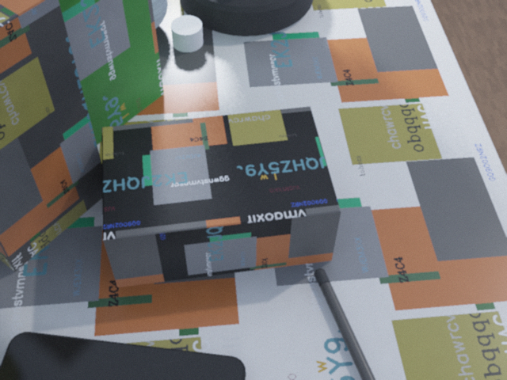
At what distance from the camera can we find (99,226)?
0.510 metres

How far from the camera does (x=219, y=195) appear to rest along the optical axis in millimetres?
450

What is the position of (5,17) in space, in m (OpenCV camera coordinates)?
(-0.139, -0.096, 0.367)

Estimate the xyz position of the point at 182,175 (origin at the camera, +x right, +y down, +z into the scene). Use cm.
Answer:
(-5.0, -1.0, 46.1)

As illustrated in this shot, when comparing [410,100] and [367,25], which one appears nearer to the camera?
[410,100]

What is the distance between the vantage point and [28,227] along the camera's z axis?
47.0cm

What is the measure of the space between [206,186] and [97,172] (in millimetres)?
100

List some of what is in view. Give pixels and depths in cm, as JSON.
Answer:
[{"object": "box", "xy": [216, 196], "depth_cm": 45.0}]

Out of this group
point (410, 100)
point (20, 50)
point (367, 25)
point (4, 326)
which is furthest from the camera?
point (367, 25)

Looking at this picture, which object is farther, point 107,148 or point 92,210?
point 92,210

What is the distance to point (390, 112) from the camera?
23.27 inches

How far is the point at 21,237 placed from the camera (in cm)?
47.0

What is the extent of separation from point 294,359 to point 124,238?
5.51 inches

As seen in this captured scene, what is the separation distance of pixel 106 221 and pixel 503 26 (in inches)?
64.62

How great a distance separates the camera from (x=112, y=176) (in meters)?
0.460

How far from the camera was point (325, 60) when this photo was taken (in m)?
0.634

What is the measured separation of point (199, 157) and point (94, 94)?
117 mm

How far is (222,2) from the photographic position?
2.072 feet
